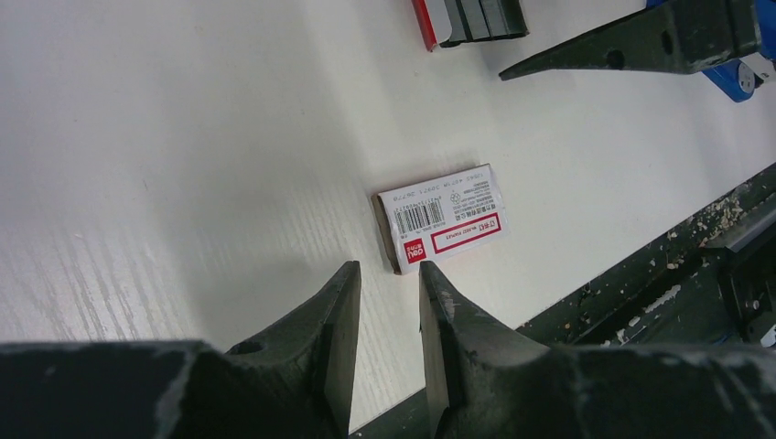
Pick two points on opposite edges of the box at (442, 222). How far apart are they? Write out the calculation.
Physical span ≈ 3.8 cm
Opposite edges: (431, 181), (452, 254)
Apparent span = sqrt((452 - 431)^2 + (254 - 181)^2) = 76 px
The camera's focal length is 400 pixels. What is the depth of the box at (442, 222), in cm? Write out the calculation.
Depth = focal length * physical span / apparent span = 400 * 3.8 / 76 = 20.0 cm
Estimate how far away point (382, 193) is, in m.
0.182
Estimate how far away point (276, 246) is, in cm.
16.8
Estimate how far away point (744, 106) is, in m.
0.365
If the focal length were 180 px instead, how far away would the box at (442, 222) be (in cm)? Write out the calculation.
Depth = focal length * physical span / apparent span = 180 * 3.8 / 76 = 9.0 cm
